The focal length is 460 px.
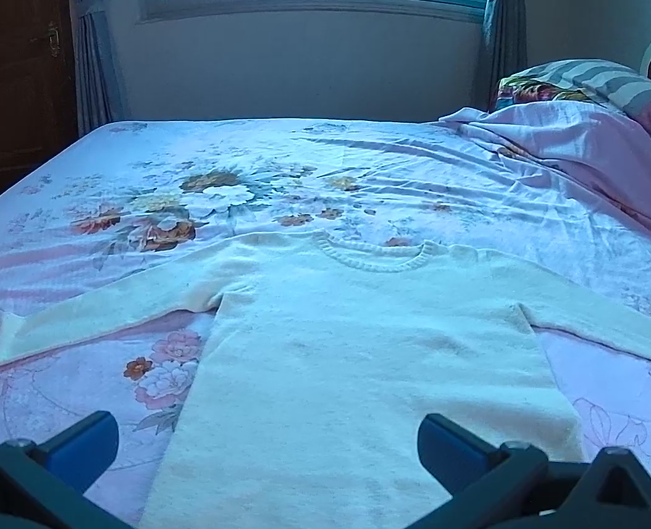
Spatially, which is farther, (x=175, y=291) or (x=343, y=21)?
(x=343, y=21)

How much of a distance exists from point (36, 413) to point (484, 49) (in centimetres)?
217.3

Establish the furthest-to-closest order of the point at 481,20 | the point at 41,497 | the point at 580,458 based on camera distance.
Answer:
1. the point at 481,20
2. the point at 580,458
3. the point at 41,497

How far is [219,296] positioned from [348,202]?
35.2 centimetres

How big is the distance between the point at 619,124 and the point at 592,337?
0.66 meters

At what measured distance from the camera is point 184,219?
748 millimetres

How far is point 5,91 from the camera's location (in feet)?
6.41

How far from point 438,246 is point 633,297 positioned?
0.33m

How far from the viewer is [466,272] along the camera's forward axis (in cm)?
61.8

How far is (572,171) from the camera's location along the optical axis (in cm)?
93.5

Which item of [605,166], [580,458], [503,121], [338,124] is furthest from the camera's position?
[338,124]

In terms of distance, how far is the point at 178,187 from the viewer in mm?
892

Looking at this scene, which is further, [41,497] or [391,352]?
[391,352]

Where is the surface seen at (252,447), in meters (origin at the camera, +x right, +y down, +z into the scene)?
(-0.059, 0.151, 0.355)

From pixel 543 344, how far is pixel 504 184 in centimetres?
53.8

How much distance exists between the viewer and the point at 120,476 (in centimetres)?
31.8

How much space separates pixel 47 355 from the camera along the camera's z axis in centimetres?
44.4

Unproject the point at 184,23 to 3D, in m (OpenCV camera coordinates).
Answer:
(-0.622, -1.156, 1.885)

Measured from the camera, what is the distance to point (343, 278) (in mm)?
592

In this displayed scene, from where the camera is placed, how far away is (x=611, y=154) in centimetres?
87.4

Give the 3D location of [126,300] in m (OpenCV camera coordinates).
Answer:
(-0.251, 0.043, 0.543)

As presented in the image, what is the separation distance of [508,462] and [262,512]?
0.27 metres

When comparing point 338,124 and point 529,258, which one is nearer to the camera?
point 529,258
